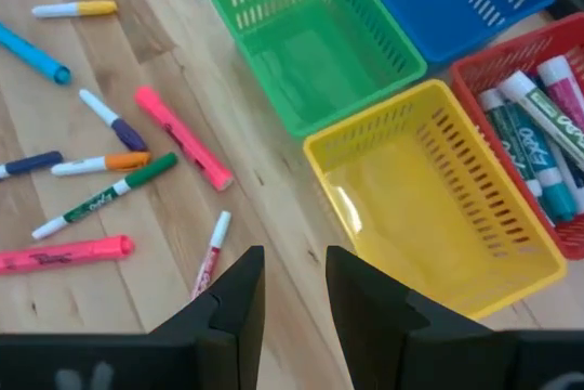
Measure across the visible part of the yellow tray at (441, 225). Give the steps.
Real span: about 15.1 cm
Edge pixels: (363, 112), (497, 309)
Apparent span = sqrt((497 - 363)^2 + (309 - 112)^2) = 238 px
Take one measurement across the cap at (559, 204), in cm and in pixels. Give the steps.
Real span: about 2.8 cm
Edge pixels: (553, 185), (565, 221)
Apparent span = sqrt((565 - 553)^2 + (221 - 185)^2) = 38 px
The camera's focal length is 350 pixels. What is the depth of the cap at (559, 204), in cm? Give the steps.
Depth = focal length * real span / apparent span = 350 * 2.8 / 38 = 25.8 cm
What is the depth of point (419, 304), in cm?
6.7
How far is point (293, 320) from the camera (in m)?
0.27
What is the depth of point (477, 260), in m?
0.27
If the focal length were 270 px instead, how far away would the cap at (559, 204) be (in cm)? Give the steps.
Depth = focal length * real span / apparent span = 270 * 2.8 / 38 = 19.9 cm
